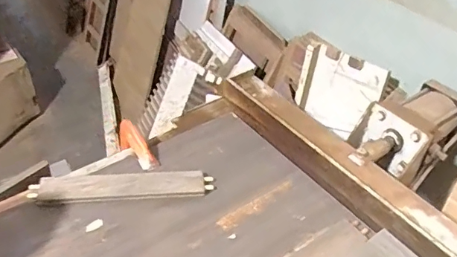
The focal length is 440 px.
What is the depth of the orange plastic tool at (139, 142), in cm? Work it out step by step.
Edge pixels: (121, 119), (153, 169)
Physical span parallel to the image plane ~ 11.6 cm
Apparent span = sqrt((153 - 121)**2 + (169 - 119)**2) = 59 px
Depth = focal length * physical span / apparent span = 440 * 11.6 / 59 = 86.5 cm
